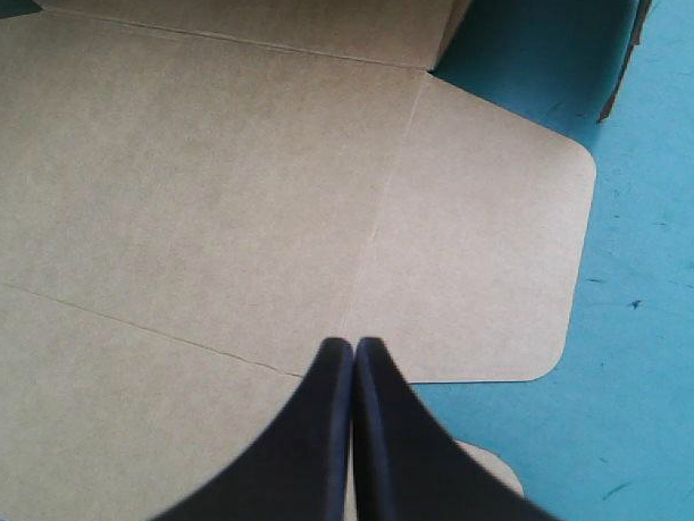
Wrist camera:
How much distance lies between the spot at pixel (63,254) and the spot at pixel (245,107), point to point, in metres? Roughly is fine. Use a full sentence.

The distance of the spot at pixel (63,254) from the spot at pixel (245,107) is about 0.13 metres.

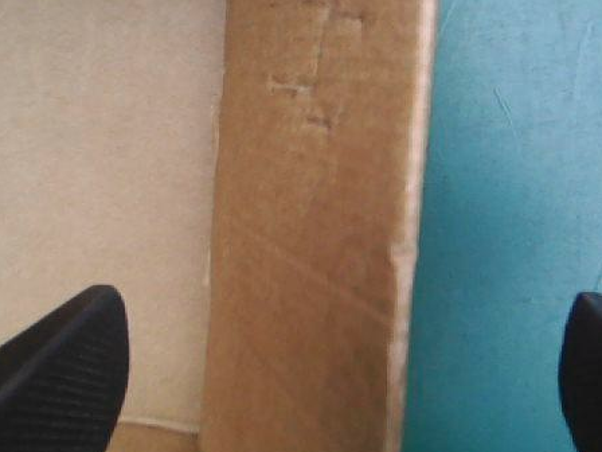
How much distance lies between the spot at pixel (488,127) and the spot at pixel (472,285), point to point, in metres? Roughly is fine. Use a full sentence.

The distance of the spot at pixel (488,127) from the spot at pixel (472,285) is about 0.05 metres.

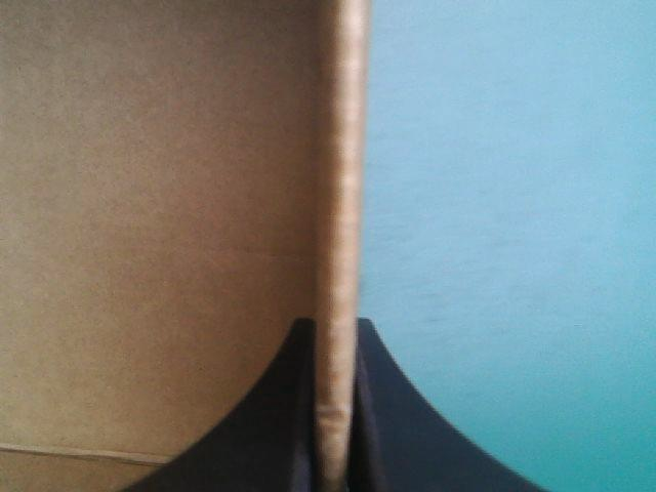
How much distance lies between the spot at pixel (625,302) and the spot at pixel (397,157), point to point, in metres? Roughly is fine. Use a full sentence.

The distance of the spot at pixel (625,302) from the spot at pixel (397,157) is about 0.15 metres.

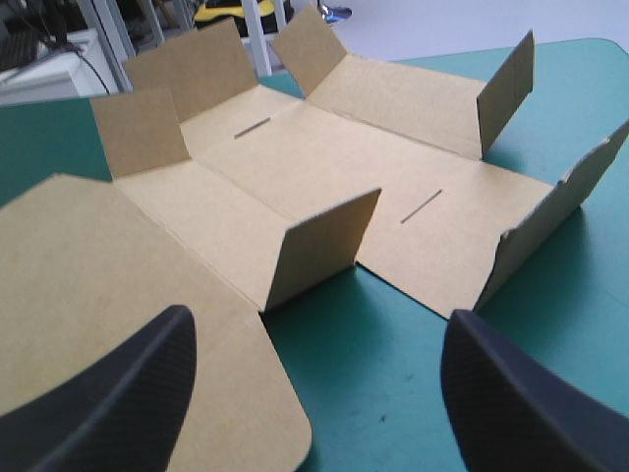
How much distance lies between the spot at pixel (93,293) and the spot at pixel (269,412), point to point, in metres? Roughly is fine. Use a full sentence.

The distance of the spot at pixel (93,293) from the spot at pixel (269,412) is about 0.20 metres.

